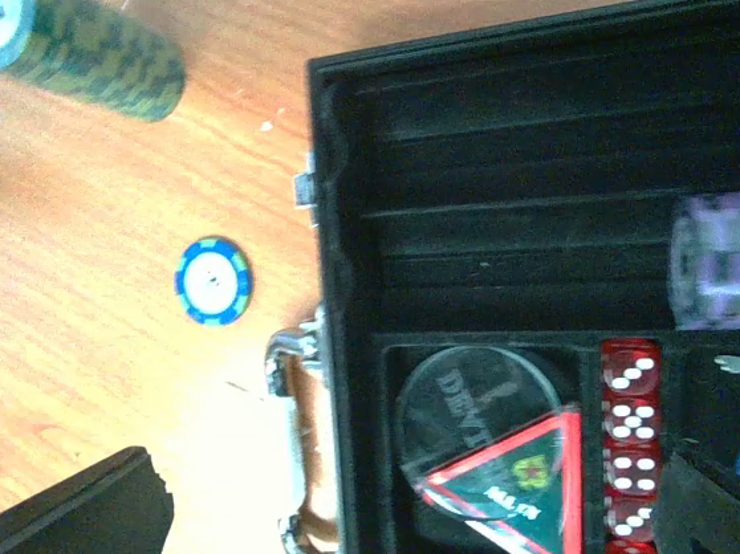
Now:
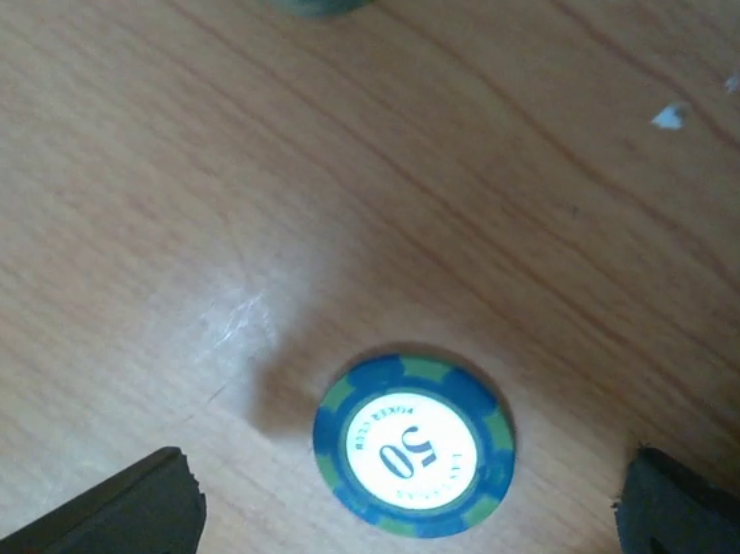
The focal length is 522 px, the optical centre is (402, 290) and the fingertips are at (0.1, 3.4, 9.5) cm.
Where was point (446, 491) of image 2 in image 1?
[226, 298]
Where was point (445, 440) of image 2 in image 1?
[221, 272]
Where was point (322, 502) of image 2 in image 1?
[184, 322]
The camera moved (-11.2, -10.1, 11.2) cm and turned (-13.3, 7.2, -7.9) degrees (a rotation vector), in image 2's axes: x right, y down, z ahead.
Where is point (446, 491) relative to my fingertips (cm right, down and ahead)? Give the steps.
Same point in image 1: (226, 298)
Lens distortion: small
Corrected for the turn = (226, 298) rotated by (13.3, -7.2, 7.9) degrees = (152, 141)
Disparity in y = 141 - 491 = -350 px
Pixels from centre = 141 - 290 = -149 px
Depth = (focal length × move down - pixels from centre × move ahead) / disparity = (522 × (-10.1) - (-149) × 11.2) / (-350) = (-5272.2 - (-1668.8)) / (-350) = -3603.4 / (-350) = 10.3 cm
Right of the camera = (x - centre x) × depth / focal length = (446 - 402) × 10.3 / 522 = 0.9 cm
Down from the camera = (y - centre y) × depth / focal length = (491 - 290) × 10.3 / 522 = 4.0 cm
Offset = (right, down, depth) - fingertips = (0.9, 4.0, 10.3) - (0.1, 3.4, 9.5) = (0.8, 0.6, 0.8) cm
Is that point where the fingertips would close? yes
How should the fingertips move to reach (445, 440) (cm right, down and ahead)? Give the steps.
Same point in image 1: (221, 272)
Lens distortion: small
Corrected for the turn = (221, 272) rotated by (13.3, -7.2, 7.9) degrees = (147, 111)
Disparity in y = 111 - 440 = -329 px
Pixels from centre = 111 - 290 = -179 px
Depth = (focal length × move down - pixels from centre × move ahead) / disparity = (522 × (-10.1) - (-179) × 11.2) / (-329) = (-5272.2 - (-2004.8)) / (-329) = -3267.4 / (-329) = 9.9 cm
Right of the camera = (x - centre x) × depth / focal length = (445 - 402) × 9.9 / 522 = 0.8 cm
Down from the camera = (y - centre y) × depth / focal length = (440 - 290) × 9.9 / 522 = 2.8 cm
Offset = (right, down, depth) - fingertips = (0.8, 2.8, 9.9) - (0.1, 3.4, 9.5) = (0.7, -0.6, 0.4) cm
Is that point where the fingertips would close? maybe
